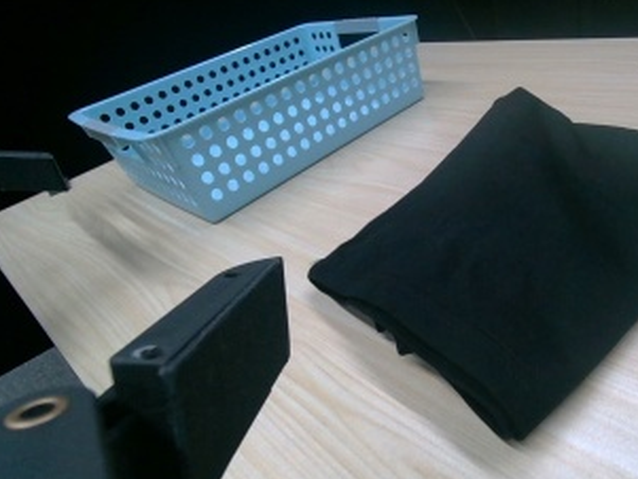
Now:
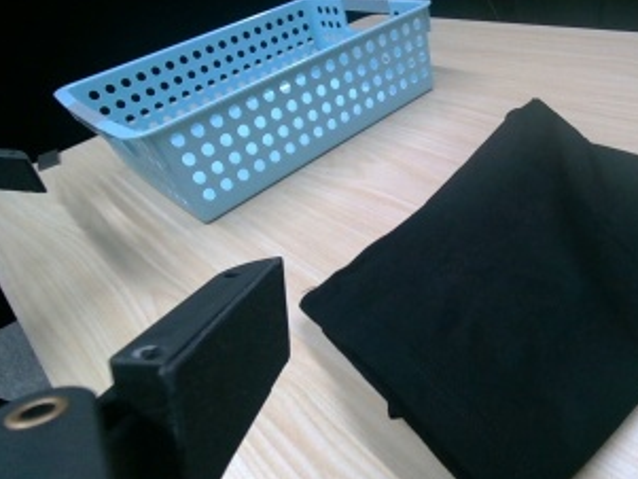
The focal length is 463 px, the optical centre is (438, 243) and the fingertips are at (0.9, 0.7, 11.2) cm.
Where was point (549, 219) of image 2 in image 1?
[538, 182]
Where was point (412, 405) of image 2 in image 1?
[419, 332]
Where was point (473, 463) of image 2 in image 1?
[480, 372]
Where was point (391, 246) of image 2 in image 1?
[392, 218]
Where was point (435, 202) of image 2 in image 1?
[432, 179]
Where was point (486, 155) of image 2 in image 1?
[477, 136]
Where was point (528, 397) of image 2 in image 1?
[528, 319]
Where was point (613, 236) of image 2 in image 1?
[599, 192]
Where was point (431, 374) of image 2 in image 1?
[436, 307]
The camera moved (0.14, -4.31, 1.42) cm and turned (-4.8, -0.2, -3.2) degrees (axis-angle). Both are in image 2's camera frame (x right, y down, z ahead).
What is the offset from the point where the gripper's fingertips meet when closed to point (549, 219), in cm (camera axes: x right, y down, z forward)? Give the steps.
Match in image 1: (538, 182)
Lens distortion: small
Corrected for the turn = (538, 182) rotated by (4.8, 0.2, 3.2) degrees = (546, 148)
Parallax in y = 148 − 219 = -71 px
Pixels from centre = 148 − 243 = -95 px
Depth = (focal length × move down − pixels from centre × move ahead) / parallax = (463 × (-4.31) − (-95) × 1.42) / (-71) = (-1995.53 − (-134.9)) / (-71) = -1860.63 / (-71) = 26.2 cm
Right of the camera = (x − centre x) × depth / focal length = (549 − 438) × 26.2 / 463 = 6.3 cm
Down from the camera = (y − centre y) × depth / focal length = (219 − 243) × 26.2 / 463 = -1.4 cm
Offset = (right, down, depth) − fingertips = (6.3, -1.4, 26.2) − (0.9, 0.7, 11.2) = (5.4, -2.1, 15.0) cm
Would closing now pinch that exact spot? no
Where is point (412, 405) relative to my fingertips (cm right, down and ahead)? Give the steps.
Match in image 1: (419, 332)
Lens distortion: small
Corrected for the turn = (419, 332) rotated by (4.8, 0.2, 3.2) degrees = (417, 291)
Parallax in y = 291 − 405 = -114 px
Pixels from centre = 291 − 243 = 48 px
Depth = (focal length × move down − pixels from centre × move ahead) / parallax = (463 × (-4.31) − 48 × 1.42) / (-114) = (-1995.53 − 68.16) / (-114) = -2063.69 / (-114) = 18.1 cm
Right of the camera = (x − centre x) × depth / focal length = (412 − 438) × 18.1 / 463 = -1.0 cm
Down from the camera = (y − centre y) × depth / focal length = (405 − 243) × 18.1 / 463 = 6.3 cm
Offset = (right, down, depth) − fingertips = (-1.0, 6.3, 18.1) − (0.9, 0.7, 11.2) = (-1.9, 5.6, 6.9) cm
Would closing now pinch that exact spot? no
